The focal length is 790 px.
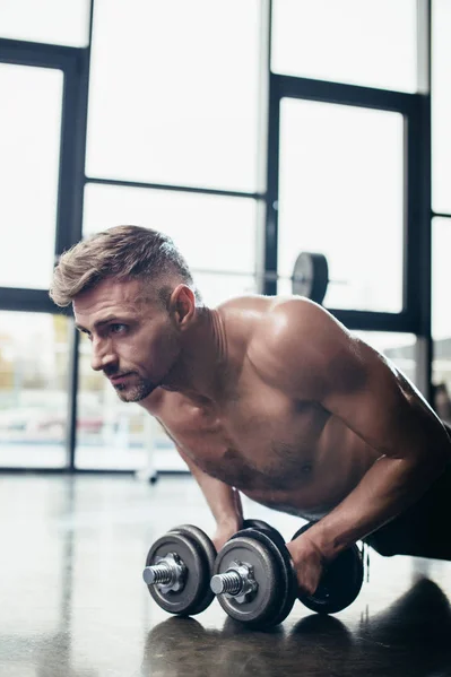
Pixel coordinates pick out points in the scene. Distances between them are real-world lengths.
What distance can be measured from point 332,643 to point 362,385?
0.37 meters

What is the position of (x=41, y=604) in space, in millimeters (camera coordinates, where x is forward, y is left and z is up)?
(1354, 316, -455)

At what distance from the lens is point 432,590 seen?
160 centimetres

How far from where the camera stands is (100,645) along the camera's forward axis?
1.10 meters

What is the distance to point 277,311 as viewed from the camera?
46.6 inches

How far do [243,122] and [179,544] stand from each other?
12.5 ft

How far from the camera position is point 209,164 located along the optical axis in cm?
454

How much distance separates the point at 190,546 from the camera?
1.24 metres

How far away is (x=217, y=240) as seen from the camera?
4.52 meters

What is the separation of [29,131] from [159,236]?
11.3ft

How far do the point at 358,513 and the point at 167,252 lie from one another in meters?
0.48

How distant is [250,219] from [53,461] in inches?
70.1

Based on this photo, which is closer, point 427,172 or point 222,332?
point 222,332

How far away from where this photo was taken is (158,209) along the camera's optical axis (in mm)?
4418

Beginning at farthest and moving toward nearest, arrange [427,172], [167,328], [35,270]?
[427,172]
[35,270]
[167,328]

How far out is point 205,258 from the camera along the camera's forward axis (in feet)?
14.6

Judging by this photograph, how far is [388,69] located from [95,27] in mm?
1889

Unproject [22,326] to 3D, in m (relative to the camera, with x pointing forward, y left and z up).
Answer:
(4.24, 1.09, 0.07)

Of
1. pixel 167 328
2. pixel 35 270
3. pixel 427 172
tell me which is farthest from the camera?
pixel 427 172

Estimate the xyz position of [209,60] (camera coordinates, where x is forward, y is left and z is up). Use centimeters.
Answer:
(463, 9, 163)

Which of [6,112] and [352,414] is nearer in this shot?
[352,414]

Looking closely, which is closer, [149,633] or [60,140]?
[149,633]

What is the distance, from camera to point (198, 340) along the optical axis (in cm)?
121
